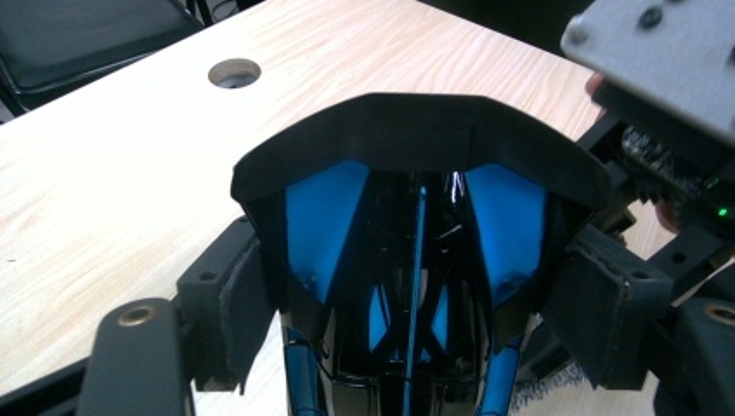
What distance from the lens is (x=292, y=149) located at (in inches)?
2.80

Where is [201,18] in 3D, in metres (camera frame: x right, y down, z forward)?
(-0.471, -0.540, 1.060)

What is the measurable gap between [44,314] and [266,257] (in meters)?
0.218

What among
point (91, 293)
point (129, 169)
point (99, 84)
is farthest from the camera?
point (99, 84)

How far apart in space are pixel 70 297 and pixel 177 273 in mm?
61

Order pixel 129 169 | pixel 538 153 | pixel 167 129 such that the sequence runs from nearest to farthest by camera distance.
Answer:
pixel 538 153 → pixel 129 169 → pixel 167 129

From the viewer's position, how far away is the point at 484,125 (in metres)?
0.064

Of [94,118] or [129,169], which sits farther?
[94,118]

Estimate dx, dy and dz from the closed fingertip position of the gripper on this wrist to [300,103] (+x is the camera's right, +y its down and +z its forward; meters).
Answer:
(-0.070, -0.102, 0.225)

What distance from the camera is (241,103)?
33.4 centimetres

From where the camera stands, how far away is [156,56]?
369mm

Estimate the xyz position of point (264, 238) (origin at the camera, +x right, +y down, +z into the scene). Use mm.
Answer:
(-23, 7, 83)

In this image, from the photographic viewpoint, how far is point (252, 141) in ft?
1.009

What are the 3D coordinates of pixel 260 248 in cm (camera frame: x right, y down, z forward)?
(-2.4, 0.9, 8.3)

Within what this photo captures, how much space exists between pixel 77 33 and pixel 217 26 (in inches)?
25.46

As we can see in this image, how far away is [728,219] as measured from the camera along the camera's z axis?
0.109 m

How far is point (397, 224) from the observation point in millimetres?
80

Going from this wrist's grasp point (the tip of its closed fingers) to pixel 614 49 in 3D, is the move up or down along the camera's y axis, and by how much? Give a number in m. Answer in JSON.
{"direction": "up", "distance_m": 0.046}

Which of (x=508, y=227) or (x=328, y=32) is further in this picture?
(x=328, y=32)

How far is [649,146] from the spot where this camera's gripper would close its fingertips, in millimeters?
90

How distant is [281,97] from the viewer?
34.1 centimetres

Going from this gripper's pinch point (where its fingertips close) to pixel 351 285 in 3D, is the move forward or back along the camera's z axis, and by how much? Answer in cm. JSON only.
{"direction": "back", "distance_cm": 2.9}

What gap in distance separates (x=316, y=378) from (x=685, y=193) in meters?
0.123

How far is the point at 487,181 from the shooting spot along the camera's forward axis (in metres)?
0.071

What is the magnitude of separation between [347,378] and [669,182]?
117mm

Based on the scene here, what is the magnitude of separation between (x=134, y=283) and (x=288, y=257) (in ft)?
0.652

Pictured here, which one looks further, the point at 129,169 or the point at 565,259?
the point at 129,169
